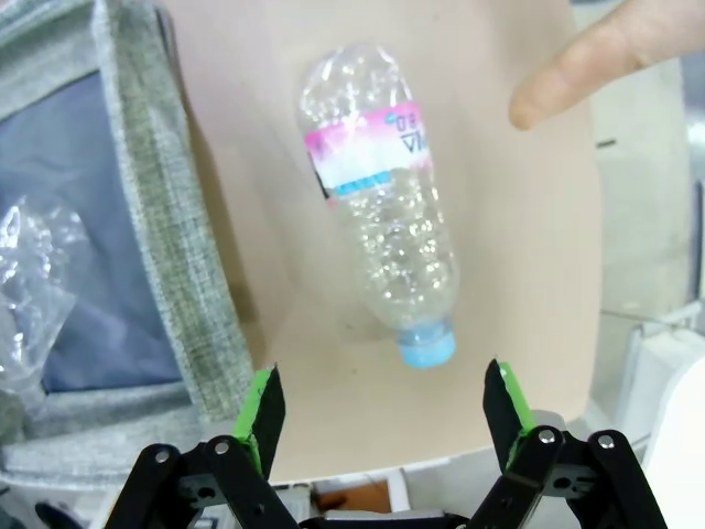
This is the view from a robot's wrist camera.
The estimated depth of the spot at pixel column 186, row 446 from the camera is 8 inches.
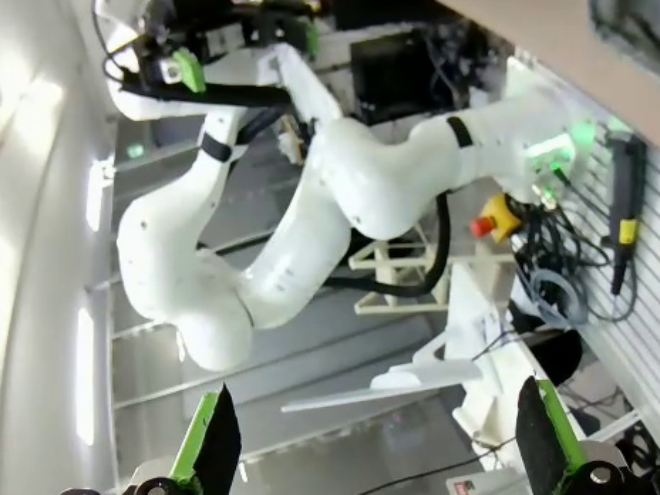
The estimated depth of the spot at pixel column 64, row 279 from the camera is 122 inches.
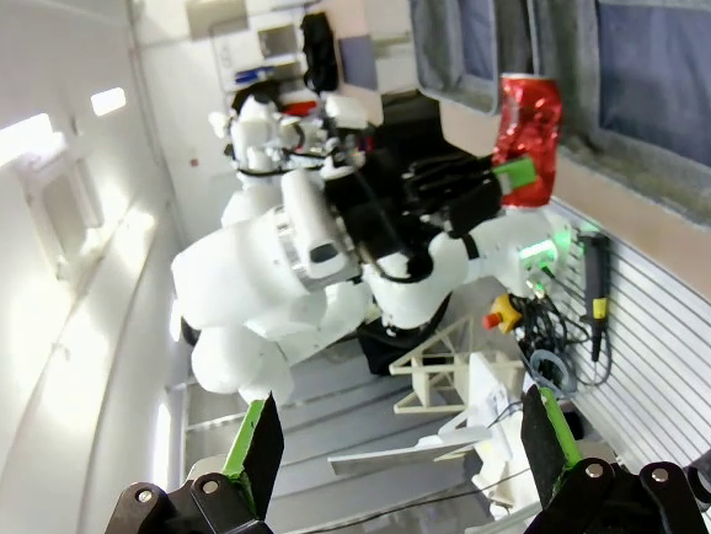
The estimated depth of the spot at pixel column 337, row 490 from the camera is 121 inches.
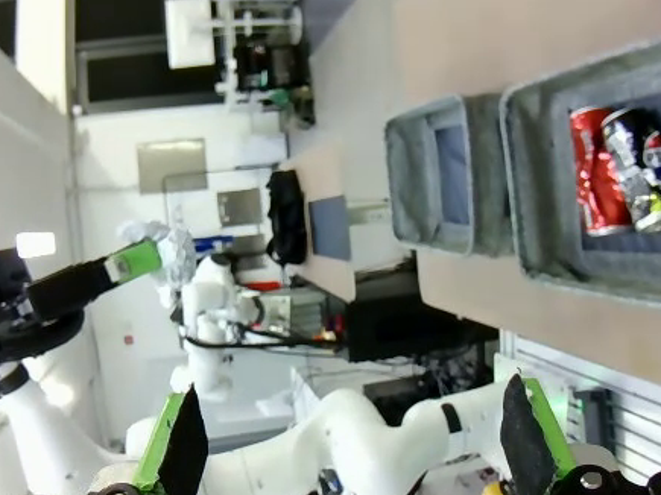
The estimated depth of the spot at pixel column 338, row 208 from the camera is 81 inches.
